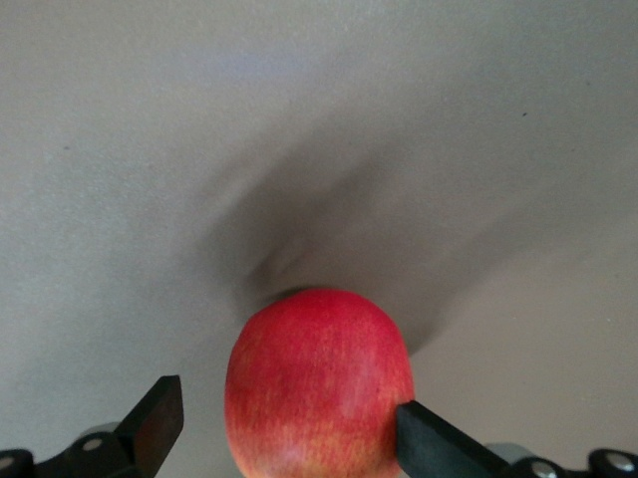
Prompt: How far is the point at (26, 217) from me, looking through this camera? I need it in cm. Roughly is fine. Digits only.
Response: 15

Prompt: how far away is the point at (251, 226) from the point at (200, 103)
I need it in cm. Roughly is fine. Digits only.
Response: 5

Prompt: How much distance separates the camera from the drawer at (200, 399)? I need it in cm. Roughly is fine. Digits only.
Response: can't see any drawer

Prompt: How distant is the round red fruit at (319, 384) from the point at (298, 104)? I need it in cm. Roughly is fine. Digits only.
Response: 10

